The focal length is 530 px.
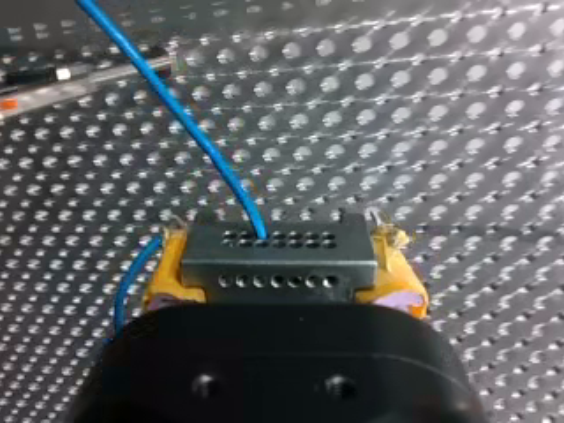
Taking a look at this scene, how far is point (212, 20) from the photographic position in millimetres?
319

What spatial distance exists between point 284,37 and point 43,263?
0.250 meters

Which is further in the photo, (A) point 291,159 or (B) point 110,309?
(B) point 110,309

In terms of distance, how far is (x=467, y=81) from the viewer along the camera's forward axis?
0.963 ft

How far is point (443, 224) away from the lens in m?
0.329

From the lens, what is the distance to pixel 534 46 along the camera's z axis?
28.2 cm

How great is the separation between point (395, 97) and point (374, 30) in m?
0.038

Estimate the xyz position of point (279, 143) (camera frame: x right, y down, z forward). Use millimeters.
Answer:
(-2, -42, 330)

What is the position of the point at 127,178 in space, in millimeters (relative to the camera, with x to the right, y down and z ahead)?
(-106, -22, 365)

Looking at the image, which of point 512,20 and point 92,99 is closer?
point 512,20

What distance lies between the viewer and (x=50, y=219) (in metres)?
0.392

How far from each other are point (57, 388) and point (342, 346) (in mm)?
438

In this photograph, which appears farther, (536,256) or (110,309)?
(110,309)

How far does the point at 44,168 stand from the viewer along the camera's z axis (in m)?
0.378

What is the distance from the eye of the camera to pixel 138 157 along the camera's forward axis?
358mm

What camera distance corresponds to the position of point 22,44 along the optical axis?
349mm
